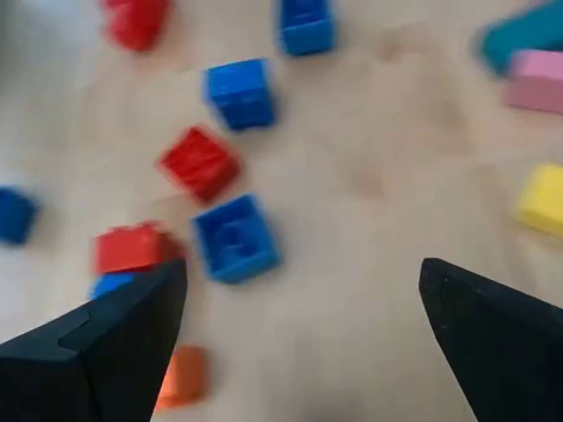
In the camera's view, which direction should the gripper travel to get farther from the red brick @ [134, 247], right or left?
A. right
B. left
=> A. right
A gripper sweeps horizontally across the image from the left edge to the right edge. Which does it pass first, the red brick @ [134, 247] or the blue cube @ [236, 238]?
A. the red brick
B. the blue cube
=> A. the red brick
